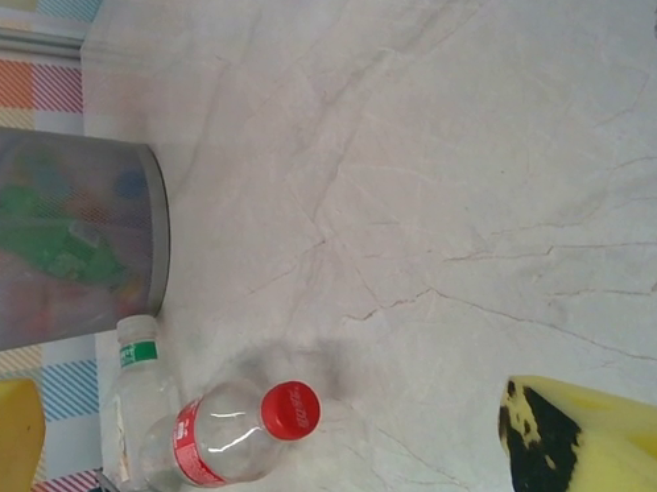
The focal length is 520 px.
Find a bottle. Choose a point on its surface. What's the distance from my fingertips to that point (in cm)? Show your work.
Where the fingertips would meet: pixel (269, 404), depth ≈ 9.3 cm
Bottle: pixel (228, 437), depth ≈ 31.4 cm
Forward = object depth - fingertip depth = 31.4 - 9.3 = 22.1 cm
Right of the fingertips ≈ -2.1 cm
Down from the fingertips ≈ 10.4 cm
Straight-line distance = sqrt(forward^2 + right^2 + down^2) = sqrt(22.1^2 + (-2.1)^2 + 10.4^2) = 24.5 cm
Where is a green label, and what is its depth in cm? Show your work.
Pixel: (143, 351)
Edge pixels: (120, 357), (156, 348)
Size in pixels = sqrt((156 - 120)^2 + (357 - 348)^2) = 37 px
True size ≈ 3.6 cm
Distance from the camera = focal length * true size / size in pixels = 520 * 3.6 / 37 = 50.6 cm
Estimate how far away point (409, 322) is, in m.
0.251
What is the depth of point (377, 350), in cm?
27.0
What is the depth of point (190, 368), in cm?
48.9
